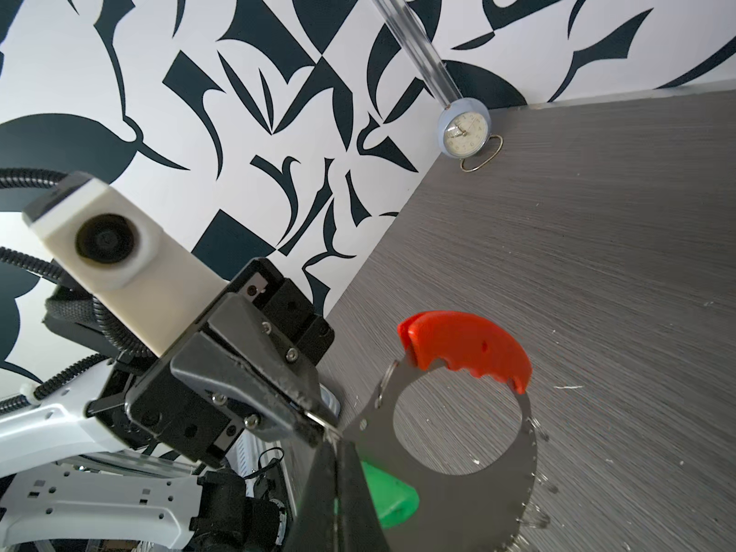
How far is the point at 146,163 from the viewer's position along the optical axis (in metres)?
0.497

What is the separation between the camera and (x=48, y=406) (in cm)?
24.3

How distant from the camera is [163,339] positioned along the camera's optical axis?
144 millimetres

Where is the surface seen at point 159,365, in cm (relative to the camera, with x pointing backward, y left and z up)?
(-14.0, 10.2, -4.1)

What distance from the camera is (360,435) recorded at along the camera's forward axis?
11.7 centimetres

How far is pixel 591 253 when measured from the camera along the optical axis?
36.8cm

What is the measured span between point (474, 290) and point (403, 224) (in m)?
0.240

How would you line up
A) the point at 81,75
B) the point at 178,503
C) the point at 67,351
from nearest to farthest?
the point at 178,503, the point at 81,75, the point at 67,351

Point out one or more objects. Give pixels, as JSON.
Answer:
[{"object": "green tag", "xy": [388, 497]}]

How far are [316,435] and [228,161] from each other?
1.869ft

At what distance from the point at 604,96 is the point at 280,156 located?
0.527 metres

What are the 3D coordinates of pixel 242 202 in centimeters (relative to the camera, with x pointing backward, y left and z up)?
(-58.8, 25.0, 13.5)

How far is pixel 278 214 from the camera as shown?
62.9 centimetres

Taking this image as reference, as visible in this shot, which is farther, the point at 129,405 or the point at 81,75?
the point at 81,75

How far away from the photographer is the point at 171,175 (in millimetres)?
520

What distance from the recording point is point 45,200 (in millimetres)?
106

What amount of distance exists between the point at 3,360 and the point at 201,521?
1.560 feet

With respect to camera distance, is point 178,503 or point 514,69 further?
point 514,69
